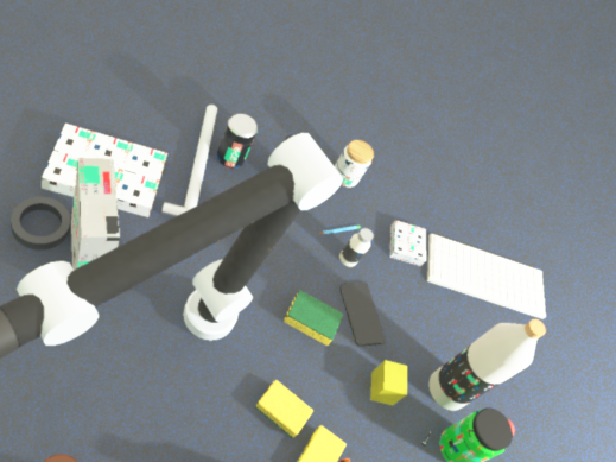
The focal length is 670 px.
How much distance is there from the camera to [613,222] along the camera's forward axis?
1.873m

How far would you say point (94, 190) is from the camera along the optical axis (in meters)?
1.120

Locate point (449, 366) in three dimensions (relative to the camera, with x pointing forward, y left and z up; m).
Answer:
(1.334, -0.278, -0.267)

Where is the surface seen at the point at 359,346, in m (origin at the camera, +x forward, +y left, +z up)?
(1.385, -0.105, -0.236)

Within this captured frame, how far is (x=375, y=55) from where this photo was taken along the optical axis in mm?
1924

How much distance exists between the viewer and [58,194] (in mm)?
1339

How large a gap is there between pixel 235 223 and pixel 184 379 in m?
0.422

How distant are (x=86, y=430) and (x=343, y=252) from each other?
0.639m

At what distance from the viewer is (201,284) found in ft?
3.920

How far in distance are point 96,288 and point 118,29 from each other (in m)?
0.969

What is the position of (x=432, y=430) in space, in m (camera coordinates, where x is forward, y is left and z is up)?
(1.341, -0.246, -0.394)

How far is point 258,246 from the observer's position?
1.074m

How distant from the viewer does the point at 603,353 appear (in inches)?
63.08

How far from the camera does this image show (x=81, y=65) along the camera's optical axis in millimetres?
1536

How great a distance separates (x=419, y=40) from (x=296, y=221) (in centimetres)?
85.3

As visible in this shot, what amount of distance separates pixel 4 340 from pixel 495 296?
3.599 feet

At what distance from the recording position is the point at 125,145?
141.4 cm

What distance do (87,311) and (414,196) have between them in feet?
3.252
